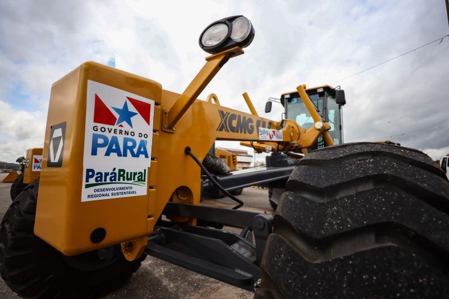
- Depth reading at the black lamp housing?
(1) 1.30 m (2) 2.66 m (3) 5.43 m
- 1
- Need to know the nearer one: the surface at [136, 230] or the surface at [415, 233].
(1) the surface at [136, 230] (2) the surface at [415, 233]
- 2
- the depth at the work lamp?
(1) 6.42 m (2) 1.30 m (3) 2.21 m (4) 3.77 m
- 2
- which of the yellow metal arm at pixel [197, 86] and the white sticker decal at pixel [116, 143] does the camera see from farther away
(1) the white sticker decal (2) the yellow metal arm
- 2
